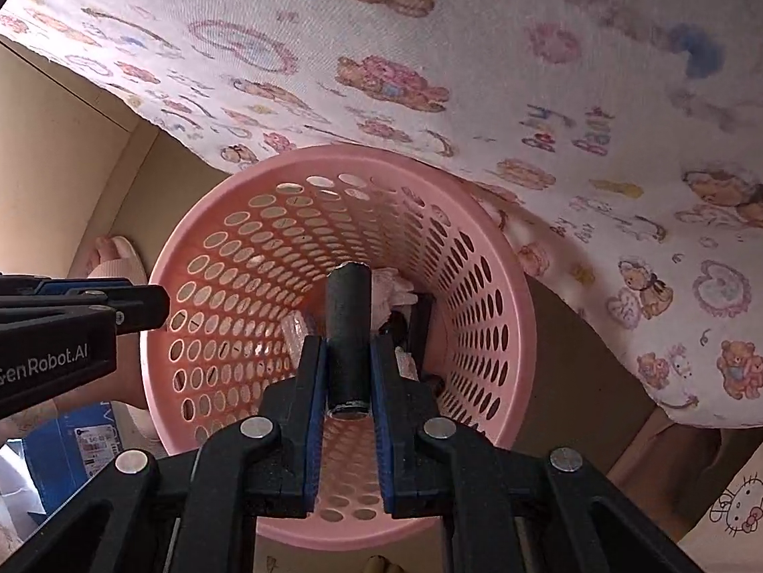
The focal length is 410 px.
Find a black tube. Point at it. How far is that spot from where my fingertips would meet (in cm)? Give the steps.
Where the fingertips would meet: at (351, 355), depth ≈ 12.9 cm
Black tube: at (349, 327), depth ≈ 12.1 cm
Ahead = object depth - fingertip depth = 12.1 - 12.9 = -0.8 cm
Right of the fingertips ≈ -0.1 cm
Down from the fingertips ≈ -1.1 cm
Total distance = sqrt(ahead^2 + right^2 + down^2) = sqrt((-0.8)^2 + (-0.1)^2 + (-1.1)^2) = 1.4 cm
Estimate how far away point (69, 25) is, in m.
0.128
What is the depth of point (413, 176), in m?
0.234
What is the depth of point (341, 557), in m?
0.381
